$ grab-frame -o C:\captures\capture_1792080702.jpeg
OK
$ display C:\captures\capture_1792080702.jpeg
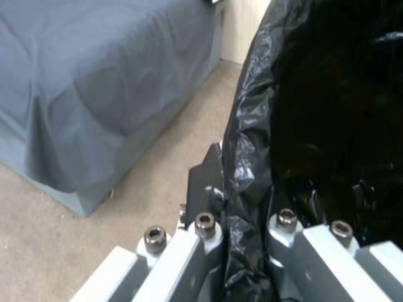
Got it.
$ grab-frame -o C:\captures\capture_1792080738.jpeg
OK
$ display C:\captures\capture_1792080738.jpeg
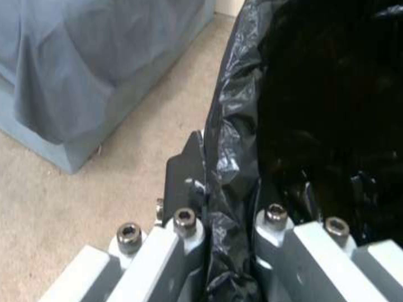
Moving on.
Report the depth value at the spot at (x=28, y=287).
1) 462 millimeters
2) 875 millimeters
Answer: 1
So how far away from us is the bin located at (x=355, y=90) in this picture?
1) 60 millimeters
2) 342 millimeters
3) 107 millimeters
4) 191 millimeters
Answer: 4
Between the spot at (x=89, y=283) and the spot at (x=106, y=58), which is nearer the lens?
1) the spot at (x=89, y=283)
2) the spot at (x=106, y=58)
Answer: 1
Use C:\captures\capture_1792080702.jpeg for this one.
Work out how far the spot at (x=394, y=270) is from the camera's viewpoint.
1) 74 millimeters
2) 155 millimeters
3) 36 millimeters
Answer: 1
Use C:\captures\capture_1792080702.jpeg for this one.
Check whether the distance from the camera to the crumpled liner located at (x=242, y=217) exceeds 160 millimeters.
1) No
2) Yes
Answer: 1
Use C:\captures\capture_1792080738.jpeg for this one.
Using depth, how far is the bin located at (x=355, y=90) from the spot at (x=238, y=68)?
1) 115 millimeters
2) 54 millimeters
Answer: 1
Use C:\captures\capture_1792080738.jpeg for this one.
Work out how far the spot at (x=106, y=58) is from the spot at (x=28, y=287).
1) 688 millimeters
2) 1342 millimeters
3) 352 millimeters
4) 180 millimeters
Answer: 3
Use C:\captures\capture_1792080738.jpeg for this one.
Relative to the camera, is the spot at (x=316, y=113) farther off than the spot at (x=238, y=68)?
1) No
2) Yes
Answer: 2
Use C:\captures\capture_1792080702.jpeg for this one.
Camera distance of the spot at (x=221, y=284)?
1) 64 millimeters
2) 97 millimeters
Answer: 2
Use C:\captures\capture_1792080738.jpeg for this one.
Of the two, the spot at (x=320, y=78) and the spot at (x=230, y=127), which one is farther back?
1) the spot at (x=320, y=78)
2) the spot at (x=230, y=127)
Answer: 1
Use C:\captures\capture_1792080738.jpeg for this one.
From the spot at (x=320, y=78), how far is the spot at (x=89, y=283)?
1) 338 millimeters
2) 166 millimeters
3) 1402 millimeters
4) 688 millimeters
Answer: 2
